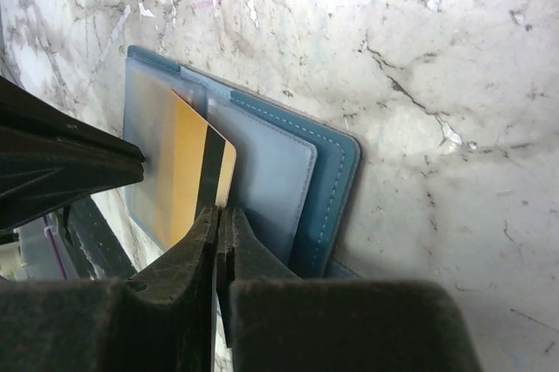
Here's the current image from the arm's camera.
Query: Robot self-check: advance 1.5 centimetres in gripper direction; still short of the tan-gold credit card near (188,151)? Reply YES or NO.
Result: YES
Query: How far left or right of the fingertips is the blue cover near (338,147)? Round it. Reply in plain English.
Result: To line the gripper up with the blue cover near (338,147), it needs to move 4 centimetres right.
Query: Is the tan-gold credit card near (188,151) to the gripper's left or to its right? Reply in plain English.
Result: Relative to my fingers, the tan-gold credit card near (188,151) is on my left.
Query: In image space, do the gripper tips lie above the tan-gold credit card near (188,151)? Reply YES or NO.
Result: NO.
